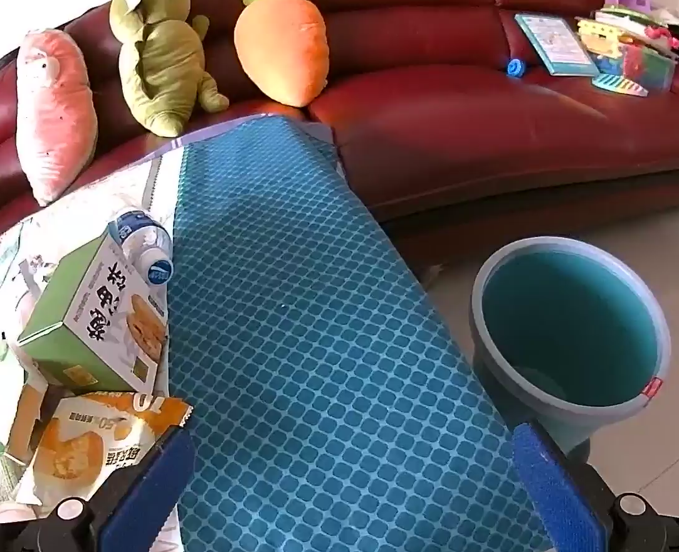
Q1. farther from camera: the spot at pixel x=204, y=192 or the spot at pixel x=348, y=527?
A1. spot at pixel x=204, y=192

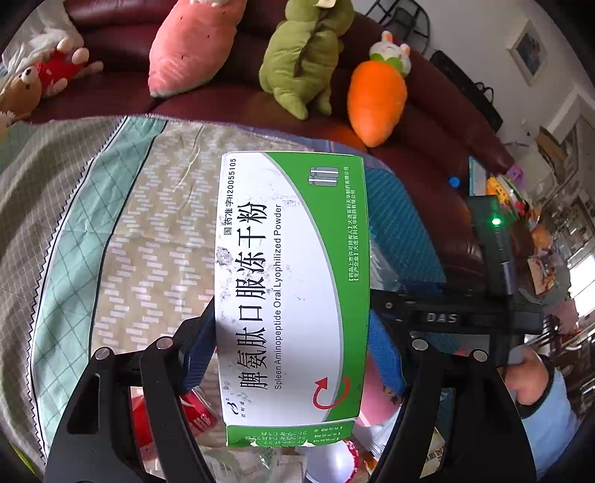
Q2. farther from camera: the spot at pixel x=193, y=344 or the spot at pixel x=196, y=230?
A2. spot at pixel x=196, y=230

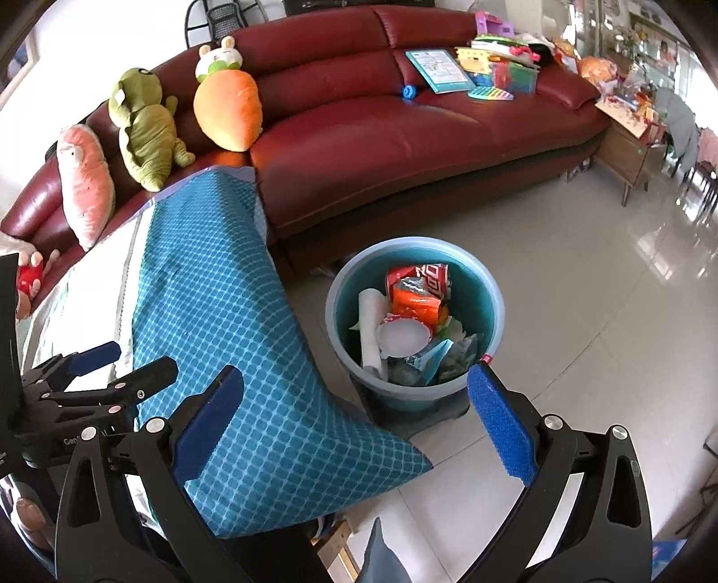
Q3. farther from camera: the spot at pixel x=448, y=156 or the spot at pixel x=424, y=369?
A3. spot at pixel x=448, y=156

